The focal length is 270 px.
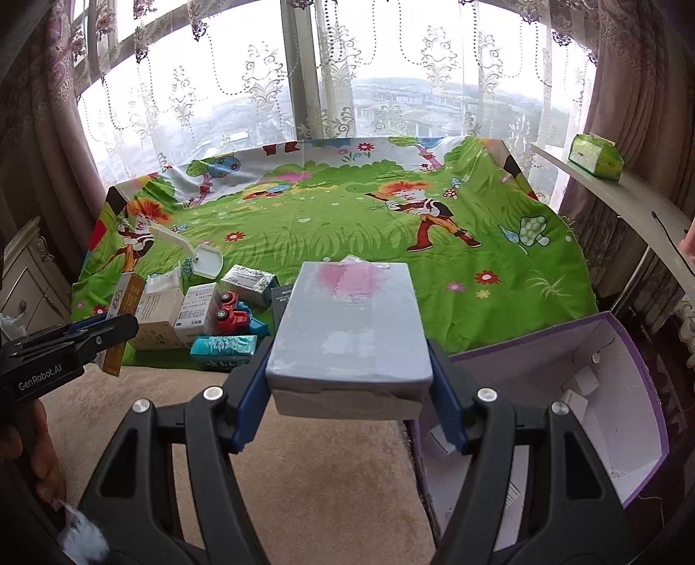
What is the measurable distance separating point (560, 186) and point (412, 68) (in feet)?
2.28

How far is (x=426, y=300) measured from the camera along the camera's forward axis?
296 mm

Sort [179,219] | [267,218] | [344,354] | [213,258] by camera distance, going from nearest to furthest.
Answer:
[344,354], [213,258], [267,218], [179,219]

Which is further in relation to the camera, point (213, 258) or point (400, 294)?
point (213, 258)

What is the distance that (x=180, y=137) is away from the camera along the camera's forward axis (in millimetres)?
610

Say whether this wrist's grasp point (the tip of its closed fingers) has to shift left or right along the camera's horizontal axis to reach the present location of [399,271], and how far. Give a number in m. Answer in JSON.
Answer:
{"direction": "right", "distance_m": 0.026}

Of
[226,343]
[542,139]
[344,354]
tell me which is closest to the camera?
[344,354]

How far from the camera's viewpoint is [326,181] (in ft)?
1.93

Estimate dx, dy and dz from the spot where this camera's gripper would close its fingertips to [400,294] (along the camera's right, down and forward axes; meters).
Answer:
(0.023, -0.024, 0.003)

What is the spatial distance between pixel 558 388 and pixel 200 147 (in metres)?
1.00

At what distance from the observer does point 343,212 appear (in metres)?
0.47

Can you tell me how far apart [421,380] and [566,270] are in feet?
1.13

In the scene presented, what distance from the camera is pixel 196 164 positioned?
2.107 ft

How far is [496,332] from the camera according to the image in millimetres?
249

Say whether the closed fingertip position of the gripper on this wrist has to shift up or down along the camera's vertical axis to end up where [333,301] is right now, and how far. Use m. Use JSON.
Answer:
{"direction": "up", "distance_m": 0.021}

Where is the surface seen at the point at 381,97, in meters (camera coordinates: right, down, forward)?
(0.081, -0.470, 0.614)

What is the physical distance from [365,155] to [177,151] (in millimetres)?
574

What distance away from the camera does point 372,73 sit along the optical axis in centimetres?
57.0

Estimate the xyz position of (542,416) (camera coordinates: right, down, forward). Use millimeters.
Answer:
(62, 47, 60)

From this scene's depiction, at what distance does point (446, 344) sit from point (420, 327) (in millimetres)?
160

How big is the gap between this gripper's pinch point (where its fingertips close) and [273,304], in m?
0.15

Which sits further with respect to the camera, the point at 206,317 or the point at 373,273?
the point at 206,317

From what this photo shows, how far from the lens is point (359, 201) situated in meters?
0.50

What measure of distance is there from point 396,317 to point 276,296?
0.573ft

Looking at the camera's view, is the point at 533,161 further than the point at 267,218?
Yes

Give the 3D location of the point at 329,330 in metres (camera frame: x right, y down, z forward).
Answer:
(-0.010, 0.025, 0.111)

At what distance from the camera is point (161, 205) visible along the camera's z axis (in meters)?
0.53
